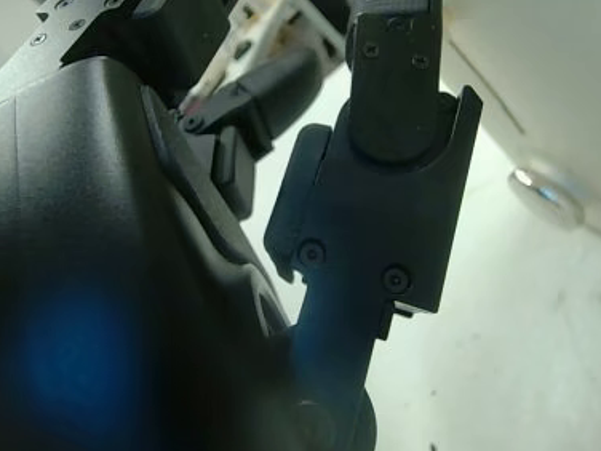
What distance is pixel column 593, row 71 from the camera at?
121 mm
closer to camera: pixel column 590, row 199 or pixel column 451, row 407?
pixel column 590, row 199
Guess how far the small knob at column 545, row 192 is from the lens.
166 mm
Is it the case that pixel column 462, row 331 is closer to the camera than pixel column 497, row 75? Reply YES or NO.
NO
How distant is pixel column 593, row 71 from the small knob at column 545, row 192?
55 mm
